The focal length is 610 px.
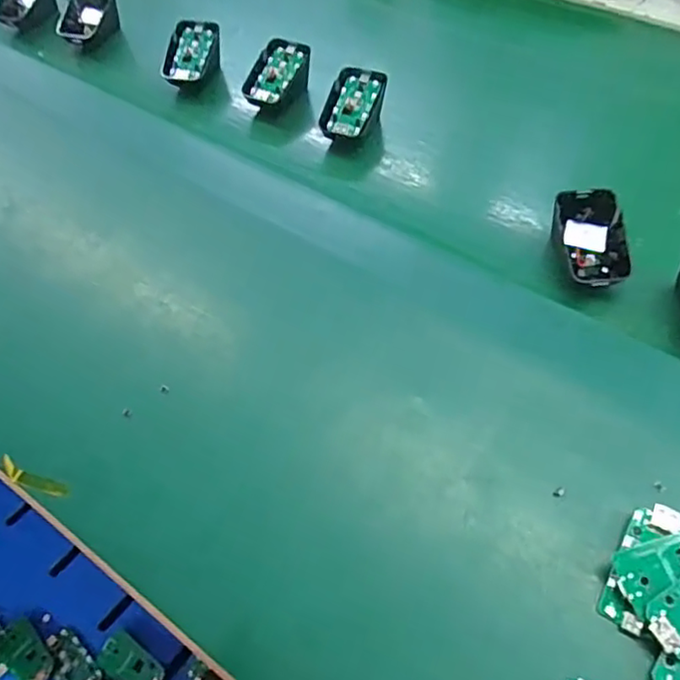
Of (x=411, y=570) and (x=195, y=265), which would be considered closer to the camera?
(x=411, y=570)

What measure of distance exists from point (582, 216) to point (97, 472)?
14.17 inches

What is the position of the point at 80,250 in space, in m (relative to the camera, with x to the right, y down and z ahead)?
(-0.197, -0.067, 0.465)

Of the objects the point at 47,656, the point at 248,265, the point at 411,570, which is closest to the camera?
the point at 411,570

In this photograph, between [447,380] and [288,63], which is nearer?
[447,380]

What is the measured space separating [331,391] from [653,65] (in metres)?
0.560

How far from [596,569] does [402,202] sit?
11.82 inches

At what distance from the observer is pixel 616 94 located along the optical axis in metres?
0.689

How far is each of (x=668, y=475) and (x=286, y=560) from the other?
0.217 meters

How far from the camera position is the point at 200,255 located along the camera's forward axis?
17.81 inches

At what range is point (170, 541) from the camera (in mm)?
343

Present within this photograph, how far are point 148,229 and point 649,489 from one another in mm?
384

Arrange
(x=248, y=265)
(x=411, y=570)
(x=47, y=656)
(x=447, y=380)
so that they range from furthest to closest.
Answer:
(x=47, y=656), (x=248, y=265), (x=447, y=380), (x=411, y=570)

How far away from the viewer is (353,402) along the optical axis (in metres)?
0.385

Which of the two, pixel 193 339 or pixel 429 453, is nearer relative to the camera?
pixel 429 453

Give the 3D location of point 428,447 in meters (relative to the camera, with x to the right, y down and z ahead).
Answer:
(0.052, 0.064, 0.364)

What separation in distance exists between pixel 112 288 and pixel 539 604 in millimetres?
341

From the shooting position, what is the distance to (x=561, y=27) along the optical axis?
2.360ft

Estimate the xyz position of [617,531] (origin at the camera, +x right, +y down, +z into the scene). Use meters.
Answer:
(0.147, 0.101, 0.325)

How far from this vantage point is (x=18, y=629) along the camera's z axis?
0.532 meters

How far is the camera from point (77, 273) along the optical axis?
1.474 feet

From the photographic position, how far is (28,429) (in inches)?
14.93

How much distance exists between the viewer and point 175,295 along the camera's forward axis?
434 millimetres
